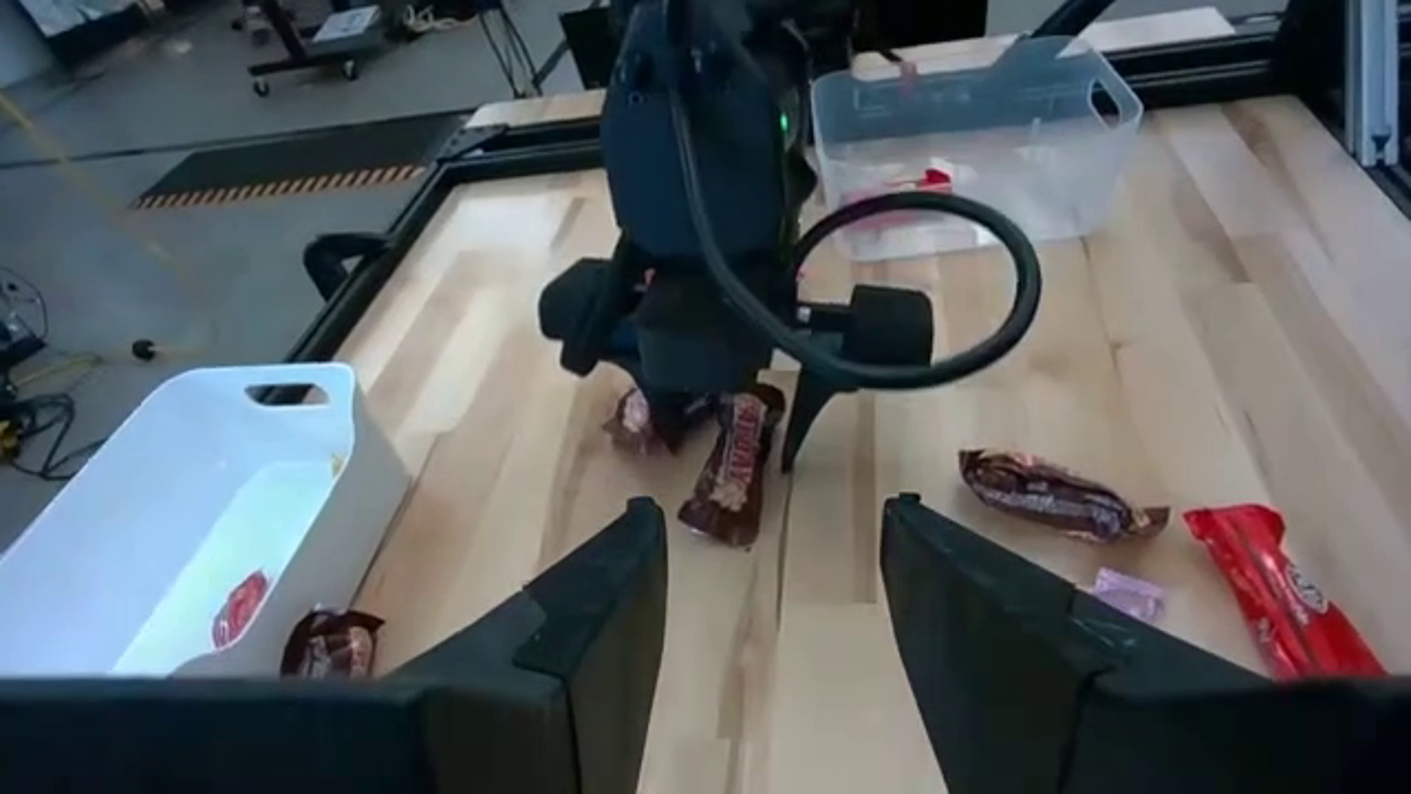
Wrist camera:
<question>If a person described the red candy @ (1301,627) as being to the left of the dark brown candy @ (1026,486) here, did they get it right?</question>
<answer>no</answer>
<question>To bring the red candy @ (1301,627) into the middle of the view after focusing on the dark brown candy @ (1026,486), should I tell the operator to pan right or left?</question>
<answer>right</answer>
<question>To drag a selection box from the center of the red candy @ (1301,627) to the center of the dark brown candy @ (1026,486) in top-origin pixel coordinates, would the y displacement be negative or positive?</question>
<answer>negative</answer>
